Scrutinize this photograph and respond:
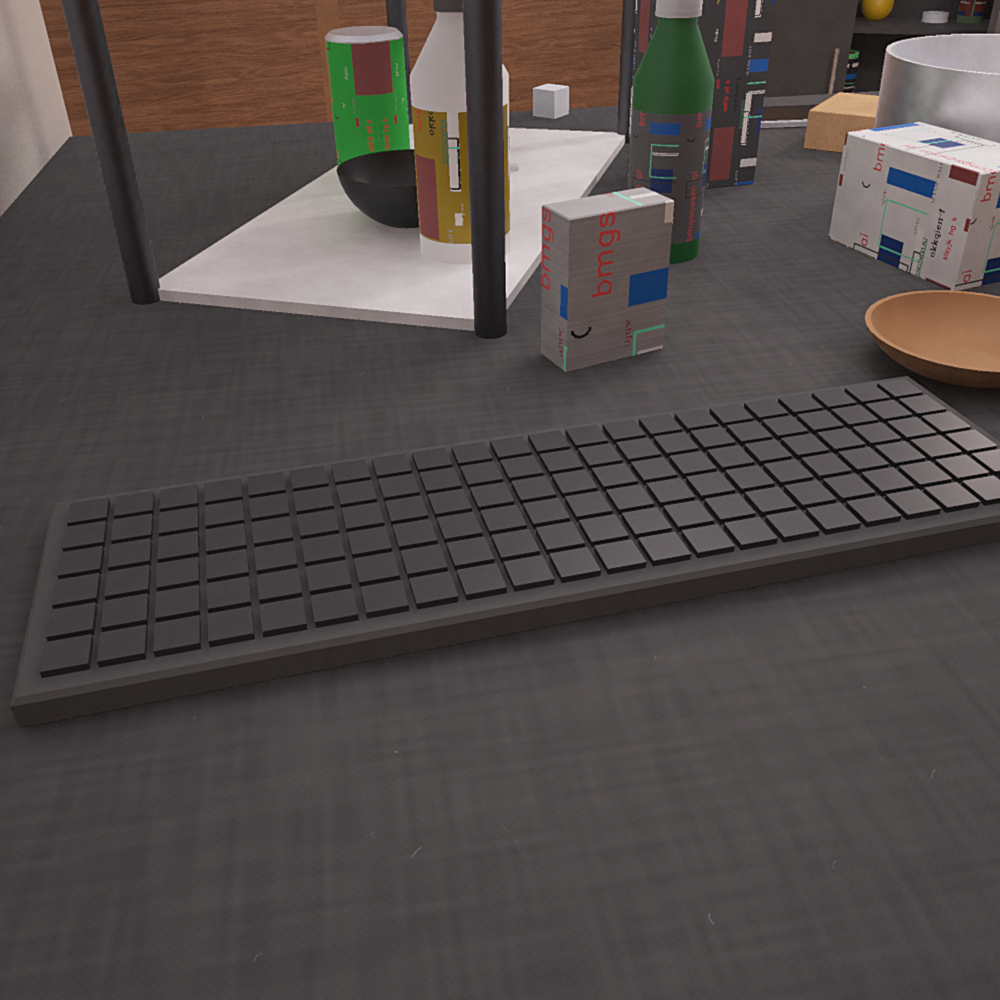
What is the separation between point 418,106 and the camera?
0.655 meters

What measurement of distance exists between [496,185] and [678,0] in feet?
0.649

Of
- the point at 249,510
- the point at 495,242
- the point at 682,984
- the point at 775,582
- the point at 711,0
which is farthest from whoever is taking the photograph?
the point at 711,0

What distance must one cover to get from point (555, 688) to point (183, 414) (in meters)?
0.288

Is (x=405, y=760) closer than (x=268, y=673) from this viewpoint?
Yes

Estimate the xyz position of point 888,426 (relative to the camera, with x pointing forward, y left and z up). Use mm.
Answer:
(477, -189, 36)

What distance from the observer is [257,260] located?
0.715m

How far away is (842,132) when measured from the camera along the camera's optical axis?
3.146 feet

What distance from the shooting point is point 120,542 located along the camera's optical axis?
0.407 meters

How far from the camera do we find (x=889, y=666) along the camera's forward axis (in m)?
0.359

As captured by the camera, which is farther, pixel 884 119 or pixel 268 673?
pixel 884 119

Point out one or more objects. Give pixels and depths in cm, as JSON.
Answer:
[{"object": "box", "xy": [604, 277], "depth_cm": 54.7}, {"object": "can", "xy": [367, 90], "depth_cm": 82.5}]

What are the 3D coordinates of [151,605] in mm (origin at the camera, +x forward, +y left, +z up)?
(374, 133, -40)

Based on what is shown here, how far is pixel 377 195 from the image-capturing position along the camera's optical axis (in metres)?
0.732

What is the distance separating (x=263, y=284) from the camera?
674 millimetres

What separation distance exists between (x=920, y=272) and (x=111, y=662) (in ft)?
1.919

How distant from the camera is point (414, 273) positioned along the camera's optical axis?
0.687m

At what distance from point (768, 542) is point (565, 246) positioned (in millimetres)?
215
